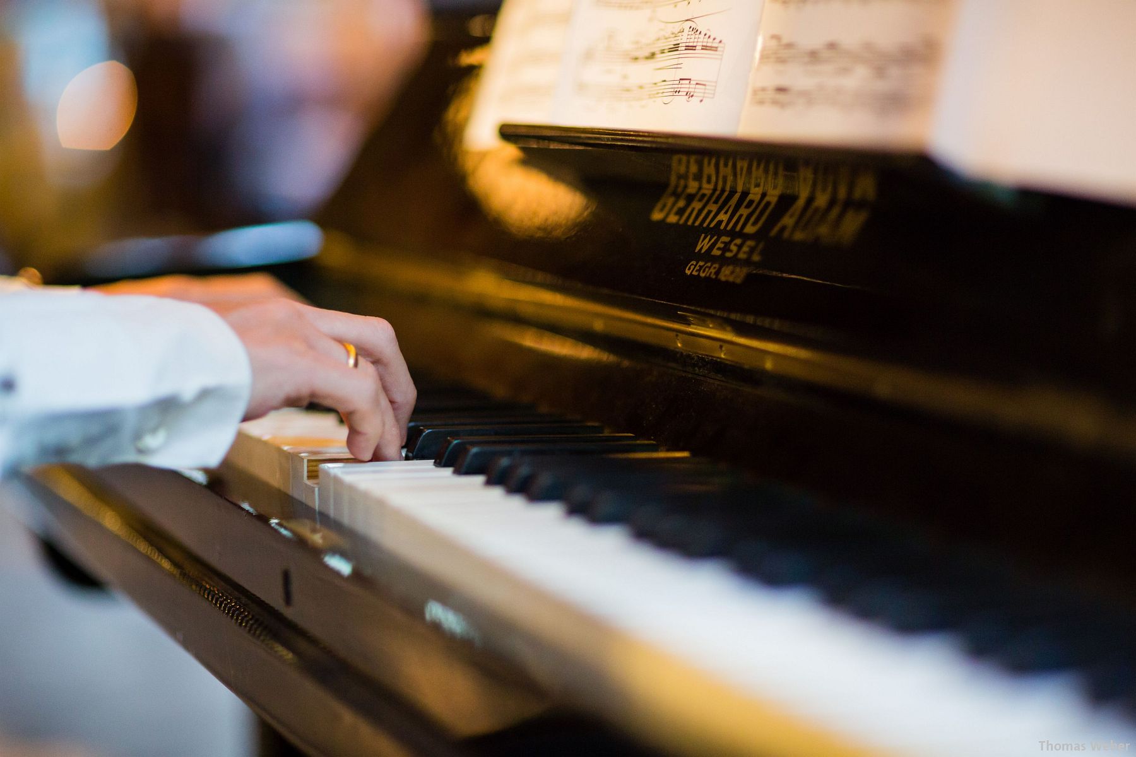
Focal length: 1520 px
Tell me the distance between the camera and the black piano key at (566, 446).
56.6 cm
